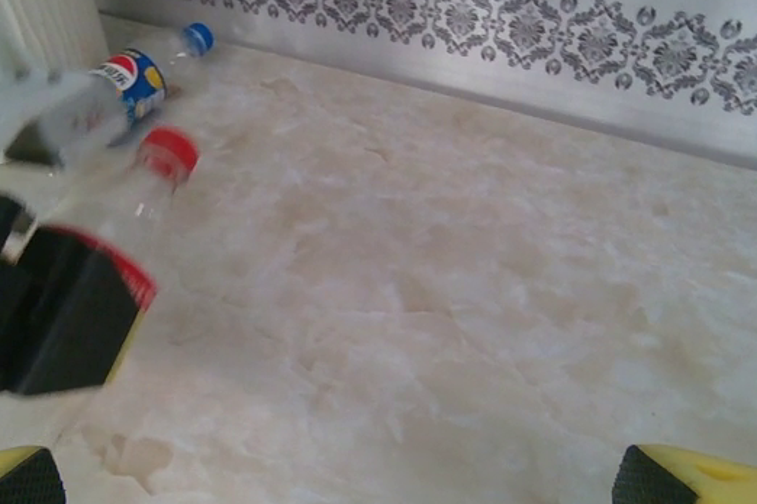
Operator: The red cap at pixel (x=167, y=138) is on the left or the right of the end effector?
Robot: Left
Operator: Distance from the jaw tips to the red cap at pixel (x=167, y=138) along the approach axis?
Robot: 9.4 in
